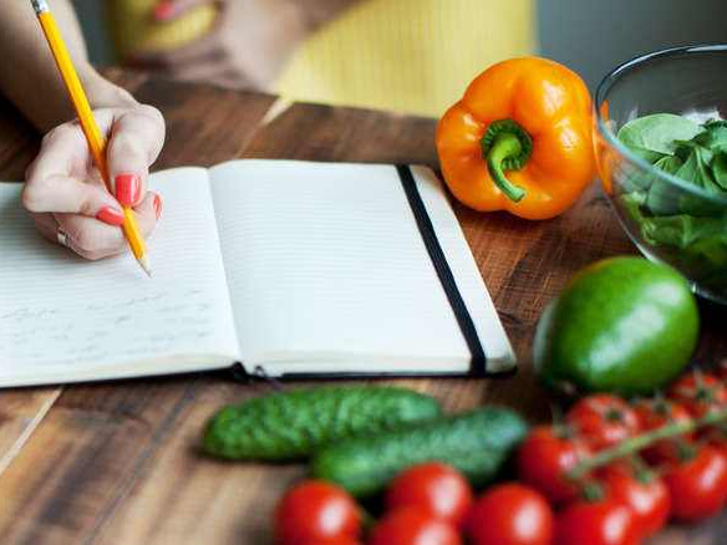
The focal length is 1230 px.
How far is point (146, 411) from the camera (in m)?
0.567
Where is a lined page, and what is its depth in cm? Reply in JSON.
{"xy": [93, 298], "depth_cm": 61.7}
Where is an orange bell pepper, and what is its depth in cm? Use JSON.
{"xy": [519, 139], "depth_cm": 67.0}
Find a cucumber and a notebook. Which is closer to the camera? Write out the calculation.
Cucumber: pixel (310, 421), depth ≈ 52.8 cm
Notebook: pixel (238, 283), depth ≈ 61.9 cm
Compare the depths: 52.8 < 61.9
Answer: cucumber
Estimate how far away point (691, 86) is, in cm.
68.9
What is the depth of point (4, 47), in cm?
82.2
